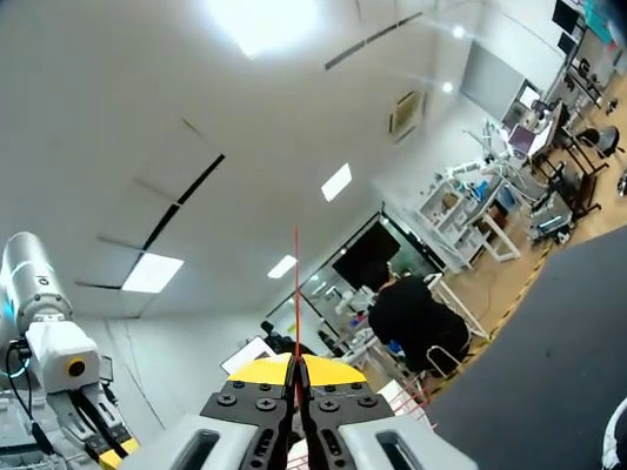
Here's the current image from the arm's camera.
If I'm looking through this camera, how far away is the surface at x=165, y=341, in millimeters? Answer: 2767
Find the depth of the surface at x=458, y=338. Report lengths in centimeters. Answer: 115.8
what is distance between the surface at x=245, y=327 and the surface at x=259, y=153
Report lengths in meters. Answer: 4.171
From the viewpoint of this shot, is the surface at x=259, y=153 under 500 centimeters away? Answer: Yes
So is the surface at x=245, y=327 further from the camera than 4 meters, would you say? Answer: Yes
